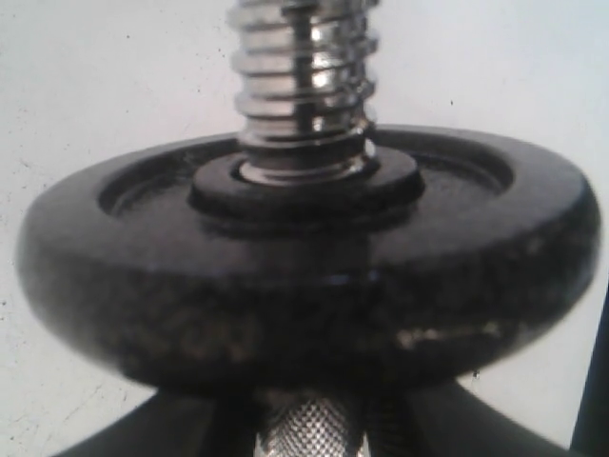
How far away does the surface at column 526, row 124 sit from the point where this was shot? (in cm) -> 24.3cm
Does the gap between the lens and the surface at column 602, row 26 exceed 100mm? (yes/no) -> yes
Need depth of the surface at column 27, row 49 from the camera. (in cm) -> 15.2cm
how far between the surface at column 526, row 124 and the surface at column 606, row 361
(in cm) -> 13.0cm
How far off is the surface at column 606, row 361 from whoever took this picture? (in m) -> 0.245m
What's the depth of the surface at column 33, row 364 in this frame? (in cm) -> 16.9cm
